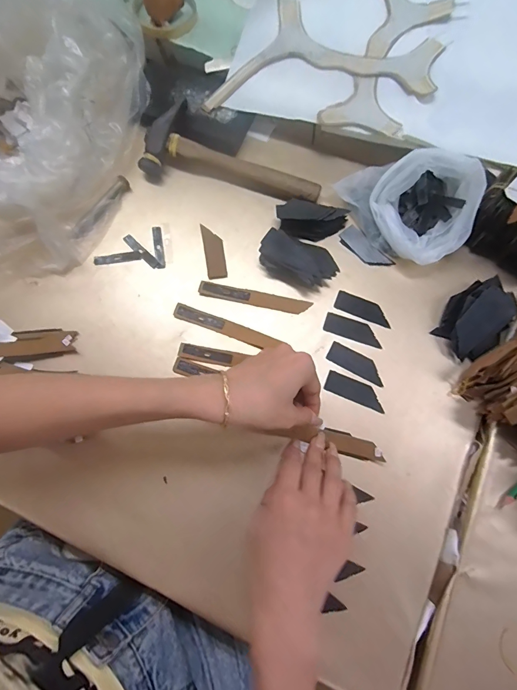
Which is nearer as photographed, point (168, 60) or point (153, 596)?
point (153, 596)

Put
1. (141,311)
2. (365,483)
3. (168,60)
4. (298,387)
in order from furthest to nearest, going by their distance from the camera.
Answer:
(168,60), (141,311), (365,483), (298,387)

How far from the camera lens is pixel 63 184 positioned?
1.351 feet

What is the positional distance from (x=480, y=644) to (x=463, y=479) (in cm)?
14.0

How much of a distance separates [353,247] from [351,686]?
1.393 feet

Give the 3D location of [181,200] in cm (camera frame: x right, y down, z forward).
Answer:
(-9.2, -17.5, 44.6)

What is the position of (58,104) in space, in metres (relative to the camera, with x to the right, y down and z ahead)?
(-0.207, -0.248, 0.382)

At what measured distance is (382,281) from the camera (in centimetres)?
42.7

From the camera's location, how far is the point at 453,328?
0.394 m

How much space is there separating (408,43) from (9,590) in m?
0.748

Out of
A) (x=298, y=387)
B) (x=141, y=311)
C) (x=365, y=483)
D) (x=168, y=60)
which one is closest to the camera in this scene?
(x=298, y=387)

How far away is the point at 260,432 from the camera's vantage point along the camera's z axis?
0.375 meters

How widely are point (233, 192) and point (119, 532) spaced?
1.285ft

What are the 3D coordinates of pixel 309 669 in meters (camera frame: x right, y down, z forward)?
(0.038, 0.239, 0.273)

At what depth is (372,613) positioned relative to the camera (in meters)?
0.336

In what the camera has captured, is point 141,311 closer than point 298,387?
No

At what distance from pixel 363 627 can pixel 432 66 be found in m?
0.604

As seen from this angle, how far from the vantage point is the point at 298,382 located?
0.322 m

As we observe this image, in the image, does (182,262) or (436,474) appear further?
(182,262)

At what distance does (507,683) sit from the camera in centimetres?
32.3

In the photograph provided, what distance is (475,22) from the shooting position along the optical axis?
0.433 m

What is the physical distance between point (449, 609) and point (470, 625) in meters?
0.023

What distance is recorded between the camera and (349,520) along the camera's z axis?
31.3 centimetres
